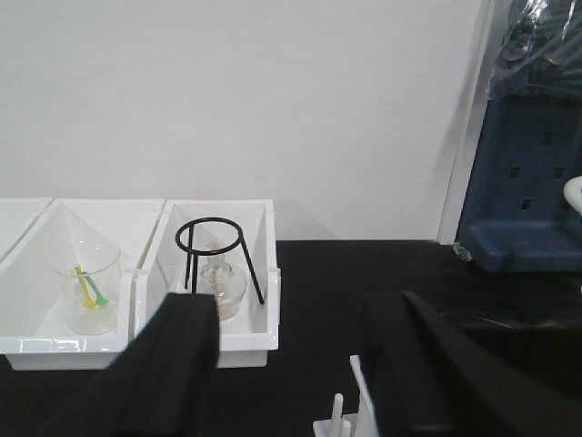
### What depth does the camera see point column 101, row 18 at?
The camera is 59.8 centimetres from point column 101, row 18.

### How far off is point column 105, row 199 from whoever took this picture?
Around 65.9 centimetres.

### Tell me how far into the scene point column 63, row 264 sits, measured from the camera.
61.8 centimetres or so.

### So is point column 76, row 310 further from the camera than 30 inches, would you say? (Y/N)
N

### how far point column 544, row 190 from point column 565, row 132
Around 9.7 centimetres, point to point.

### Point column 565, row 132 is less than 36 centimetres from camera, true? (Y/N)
N

